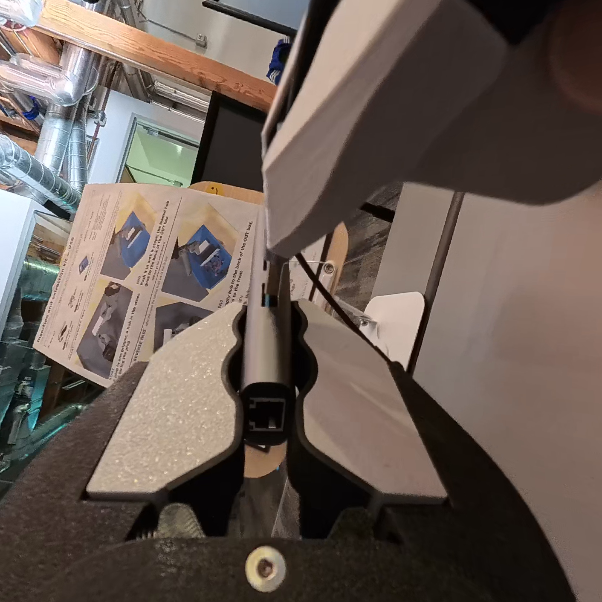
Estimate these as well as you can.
the point at <277, 0>/the slim grey USB hub located at <265, 357> farther from lens	The point at <277, 0>
nearer item, the point at <23, 374> vs the point at <133, 31>	The point at <133, 31>
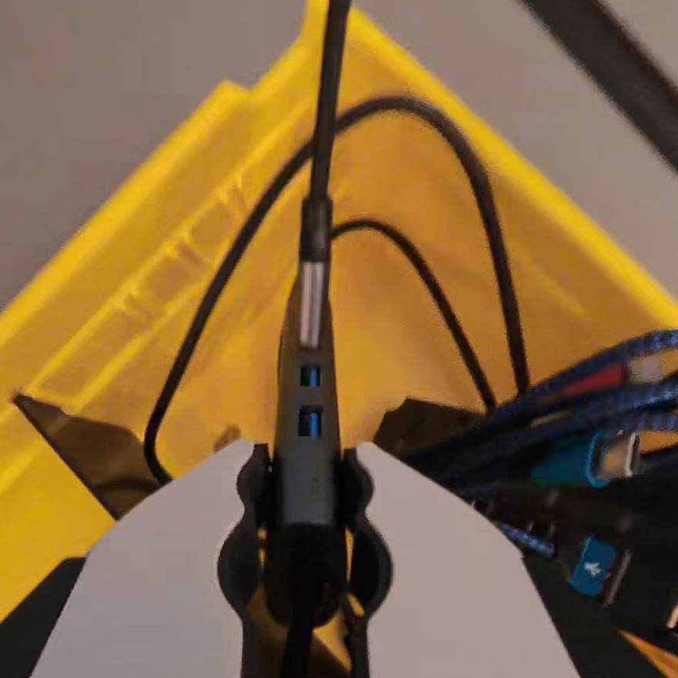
the point at <455, 520>/the point at <444, 160> farther from lens	The point at <444, 160>
nearer item, the point at <354, 341> vs the point at <354, 475>	The point at <354, 475>
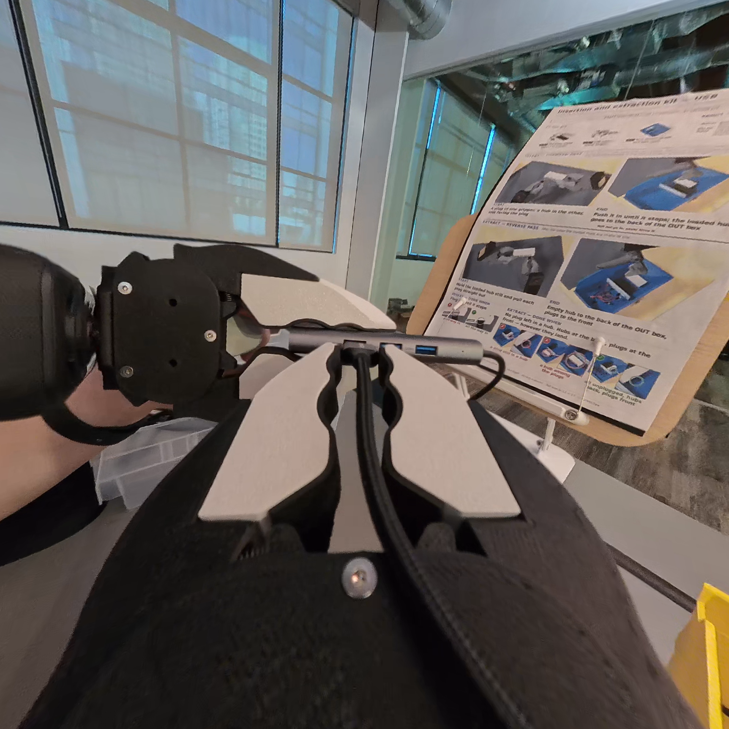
the wooden stand located at <447, 267>/the hub located at <442, 344> farther from lens	The wooden stand
nearer item, the point at <361, 93> vs the grey table located at <639, 536>	The grey table located at <639, 536>
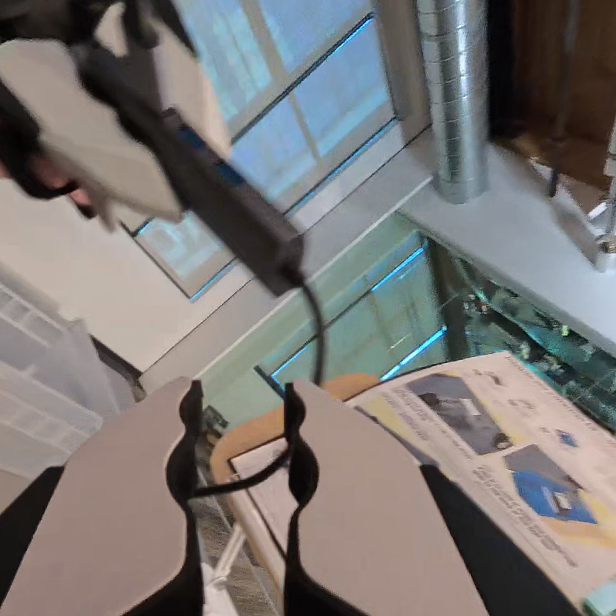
the hub located at <211, 176>/the point at <415, 121> farther from lens	The point at <415, 121>
nearer item, the point at <559, 344> vs the printed instruction sheet located at <509, 455>	The printed instruction sheet located at <509, 455>
